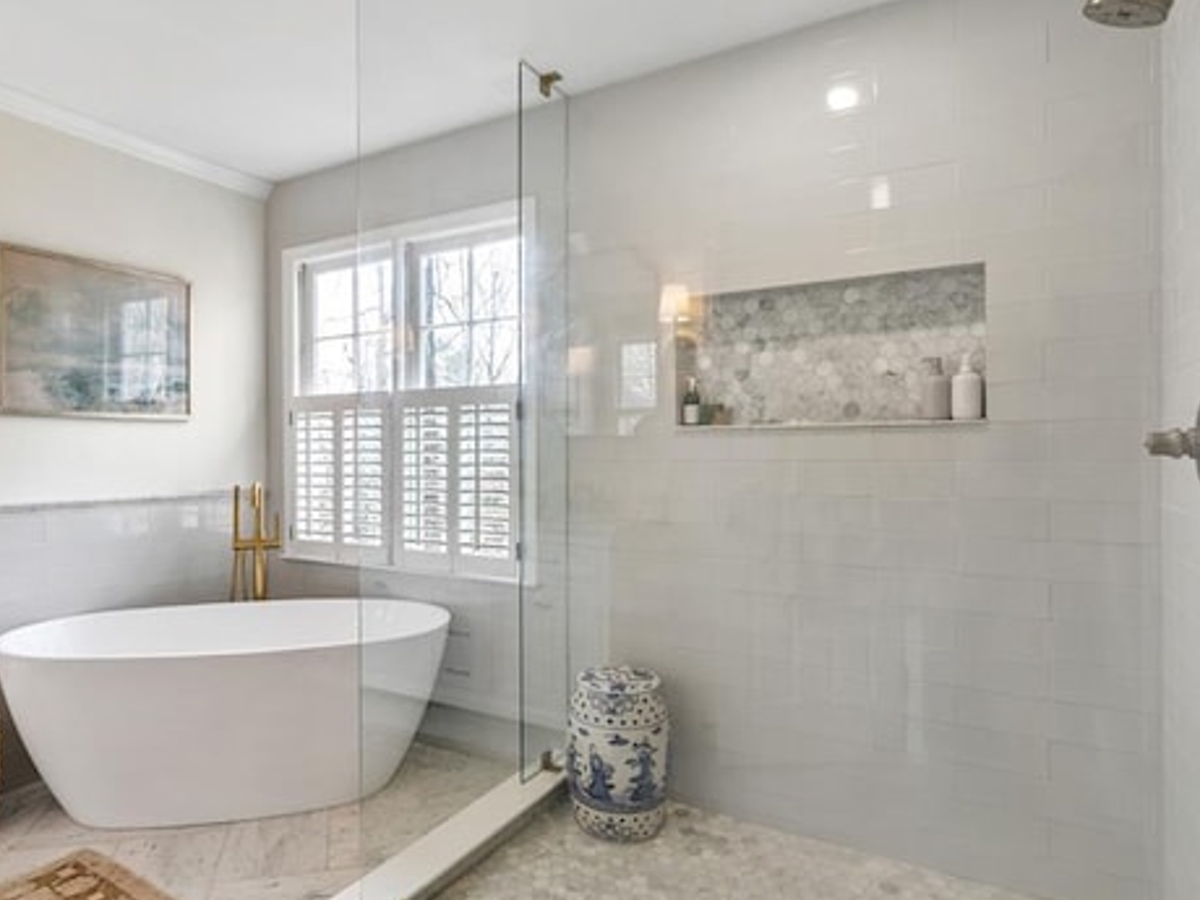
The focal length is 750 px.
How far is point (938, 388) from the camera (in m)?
1.992
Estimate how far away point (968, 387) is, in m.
1.944
